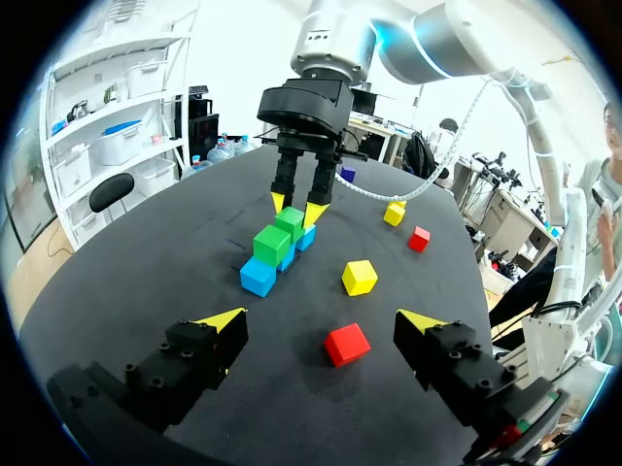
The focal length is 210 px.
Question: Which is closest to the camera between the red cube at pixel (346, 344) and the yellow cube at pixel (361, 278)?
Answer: the red cube

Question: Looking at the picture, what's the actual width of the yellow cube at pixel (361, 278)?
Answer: 4.3 centimeters

